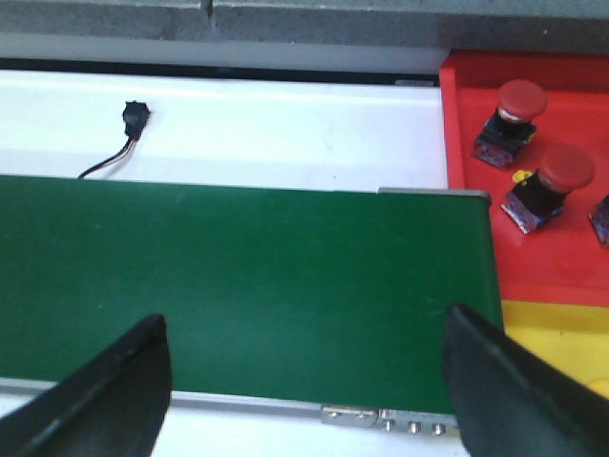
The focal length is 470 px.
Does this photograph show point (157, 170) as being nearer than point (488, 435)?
No

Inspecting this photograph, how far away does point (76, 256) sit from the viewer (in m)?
0.324

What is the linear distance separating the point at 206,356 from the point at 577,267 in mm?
294

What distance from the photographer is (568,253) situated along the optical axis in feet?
1.261

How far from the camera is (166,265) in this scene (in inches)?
12.56

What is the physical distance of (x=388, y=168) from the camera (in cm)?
43.4

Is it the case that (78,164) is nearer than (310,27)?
No

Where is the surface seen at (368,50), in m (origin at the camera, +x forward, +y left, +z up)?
(0.456, -0.063, 0.174)

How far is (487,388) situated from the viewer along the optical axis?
0.091 metres

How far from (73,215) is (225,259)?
4.64 inches

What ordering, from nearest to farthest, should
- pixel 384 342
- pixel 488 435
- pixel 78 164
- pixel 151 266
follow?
pixel 488 435 < pixel 384 342 < pixel 151 266 < pixel 78 164

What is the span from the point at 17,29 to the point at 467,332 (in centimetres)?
51.0

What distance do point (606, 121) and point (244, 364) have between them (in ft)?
1.321

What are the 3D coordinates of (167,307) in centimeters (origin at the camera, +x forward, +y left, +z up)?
(30.6, 8.9, -5.1)

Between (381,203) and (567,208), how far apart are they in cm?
18.1

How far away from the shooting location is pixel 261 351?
0.290 metres

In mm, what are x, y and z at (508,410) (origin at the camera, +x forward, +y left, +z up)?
(84, -35, -32)

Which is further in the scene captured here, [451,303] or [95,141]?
[95,141]

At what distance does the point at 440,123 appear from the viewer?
1.498 feet

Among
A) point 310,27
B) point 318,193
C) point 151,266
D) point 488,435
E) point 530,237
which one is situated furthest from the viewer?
point 310,27

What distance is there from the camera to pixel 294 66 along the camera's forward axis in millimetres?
488

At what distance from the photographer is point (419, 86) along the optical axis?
48.3 cm

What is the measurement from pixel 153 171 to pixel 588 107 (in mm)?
420
